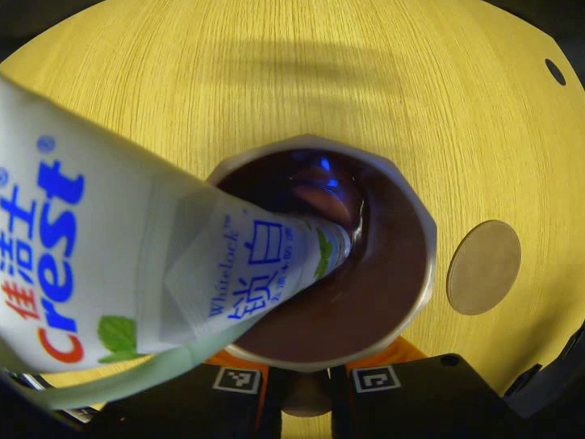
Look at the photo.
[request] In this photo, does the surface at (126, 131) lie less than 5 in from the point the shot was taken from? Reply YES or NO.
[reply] NO
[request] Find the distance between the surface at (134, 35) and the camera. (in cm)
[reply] 20.0 cm
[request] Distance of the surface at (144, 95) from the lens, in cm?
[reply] 21.3 cm
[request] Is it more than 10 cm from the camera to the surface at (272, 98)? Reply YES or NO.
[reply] YES
